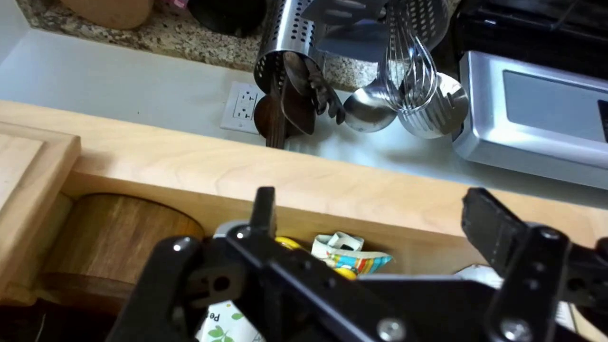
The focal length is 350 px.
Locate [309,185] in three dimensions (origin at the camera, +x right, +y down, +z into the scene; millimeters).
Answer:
(2, 9, 223)

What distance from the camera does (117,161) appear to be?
211mm

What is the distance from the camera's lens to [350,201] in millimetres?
223

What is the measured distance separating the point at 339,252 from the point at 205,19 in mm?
595

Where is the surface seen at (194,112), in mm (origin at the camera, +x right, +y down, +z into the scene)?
(-198, -105, 619)

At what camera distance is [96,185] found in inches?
8.59

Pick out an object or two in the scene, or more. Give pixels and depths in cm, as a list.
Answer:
- striped packet [361, 258]: 25.5 cm
- white leaf-printed pack [227, 322]: 25.3 cm

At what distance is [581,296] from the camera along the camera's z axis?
0.114 metres

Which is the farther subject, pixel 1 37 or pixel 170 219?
pixel 1 37

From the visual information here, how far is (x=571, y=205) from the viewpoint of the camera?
9.93 inches

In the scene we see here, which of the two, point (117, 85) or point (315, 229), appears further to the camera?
point (117, 85)

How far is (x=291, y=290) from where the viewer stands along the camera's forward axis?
0.085 metres

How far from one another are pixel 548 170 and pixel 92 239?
2.000 ft

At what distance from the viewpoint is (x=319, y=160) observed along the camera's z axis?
234mm

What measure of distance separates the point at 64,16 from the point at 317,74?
0.508 meters

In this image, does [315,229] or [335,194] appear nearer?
[335,194]

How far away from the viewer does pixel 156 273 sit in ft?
0.311

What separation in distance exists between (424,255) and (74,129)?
25.6 centimetres
